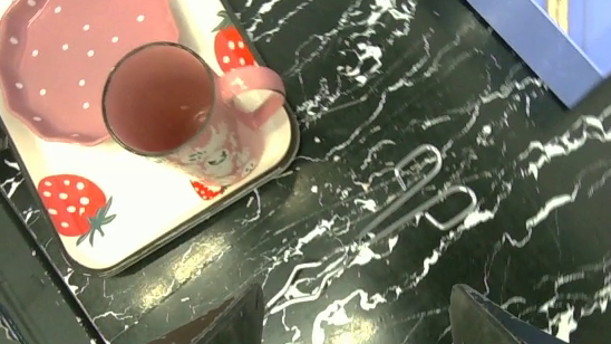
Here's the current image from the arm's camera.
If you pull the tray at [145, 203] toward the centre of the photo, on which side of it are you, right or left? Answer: right
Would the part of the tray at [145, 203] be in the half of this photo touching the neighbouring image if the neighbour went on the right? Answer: no
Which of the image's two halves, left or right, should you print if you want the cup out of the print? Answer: right
